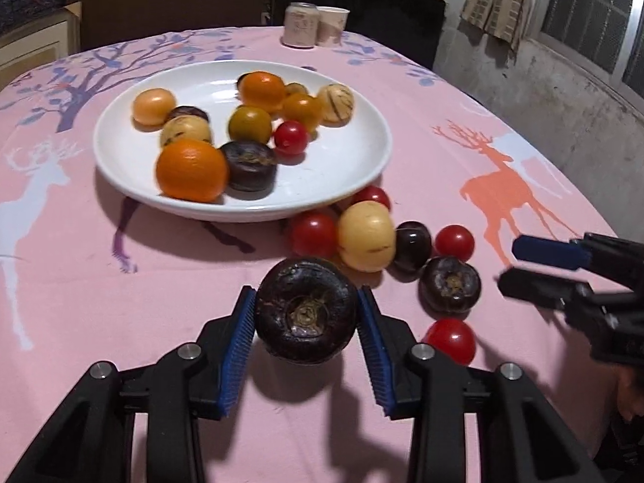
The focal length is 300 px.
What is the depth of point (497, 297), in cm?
18.2
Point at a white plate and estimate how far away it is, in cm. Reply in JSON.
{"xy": [346, 157], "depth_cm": 25.5}
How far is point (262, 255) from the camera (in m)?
0.184
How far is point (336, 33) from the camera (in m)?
0.530
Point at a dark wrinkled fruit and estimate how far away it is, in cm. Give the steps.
Pixel: (305, 303)
Endpoints: (255, 308), (355, 312)
Size in the image = sqrt((355 - 255)^2 + (312 - 308)^2) = 100 px
Physical size: about 3.7 cm
Depth = focal length * physical size / size in the image = 300 * 3.7 / 100 = 11.1 cm
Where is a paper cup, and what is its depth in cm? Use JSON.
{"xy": [332, 17], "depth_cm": 49.9}
